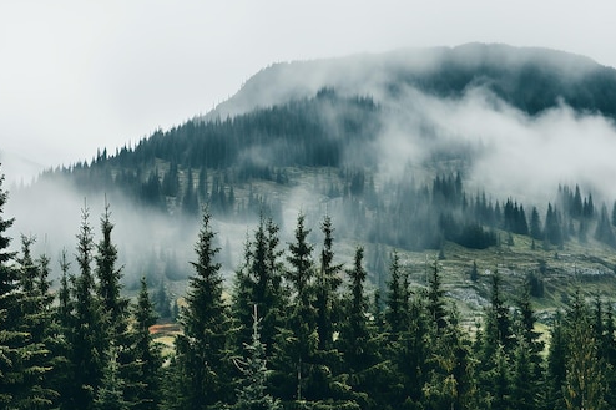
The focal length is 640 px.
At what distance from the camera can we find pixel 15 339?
131ft

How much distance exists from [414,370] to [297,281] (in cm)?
1194

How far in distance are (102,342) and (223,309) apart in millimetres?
8942

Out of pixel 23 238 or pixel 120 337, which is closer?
pixel 120 337

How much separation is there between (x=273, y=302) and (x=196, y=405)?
1018cm

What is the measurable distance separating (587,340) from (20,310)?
136 feet

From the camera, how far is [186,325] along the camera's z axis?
146ft

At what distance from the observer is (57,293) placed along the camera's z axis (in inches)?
2163

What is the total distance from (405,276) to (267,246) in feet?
39.6

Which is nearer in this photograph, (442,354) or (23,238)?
(442,354)

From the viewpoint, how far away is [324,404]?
43.7 metres

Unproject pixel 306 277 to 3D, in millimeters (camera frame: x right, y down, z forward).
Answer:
(-129, 5254, 46704)

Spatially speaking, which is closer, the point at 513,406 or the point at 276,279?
the point at 276,279

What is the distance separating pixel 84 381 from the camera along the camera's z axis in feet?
150

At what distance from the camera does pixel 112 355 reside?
4424cm

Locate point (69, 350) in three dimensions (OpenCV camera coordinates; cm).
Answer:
(-1685, 1030, 4585)

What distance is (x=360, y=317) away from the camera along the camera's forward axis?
47718 mm

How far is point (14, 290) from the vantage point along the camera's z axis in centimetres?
4206

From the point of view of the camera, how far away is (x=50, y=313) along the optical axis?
51.3 meters

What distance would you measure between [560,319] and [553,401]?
753 inches

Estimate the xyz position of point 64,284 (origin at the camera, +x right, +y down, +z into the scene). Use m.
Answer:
(-20.12, 6.59, 53.46)
